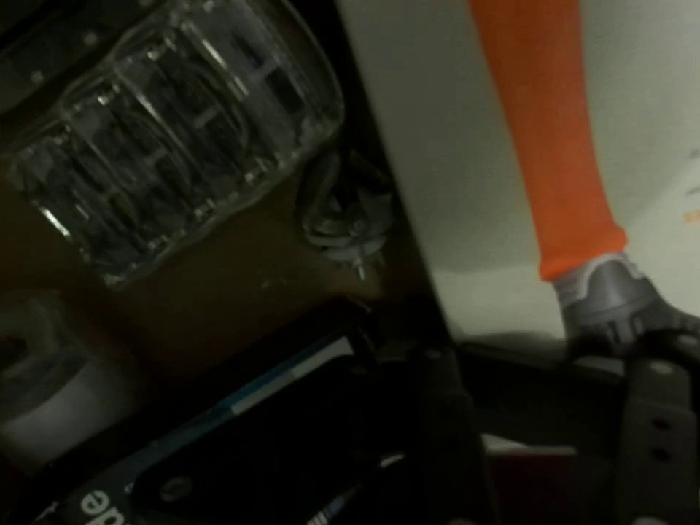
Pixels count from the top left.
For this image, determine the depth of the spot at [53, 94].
5.5 inches
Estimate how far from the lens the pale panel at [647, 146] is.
4.7 inches
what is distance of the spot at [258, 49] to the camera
4.9 inches
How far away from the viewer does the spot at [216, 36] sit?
4.8 inches
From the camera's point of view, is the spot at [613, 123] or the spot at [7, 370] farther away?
the spot at [7, 370]
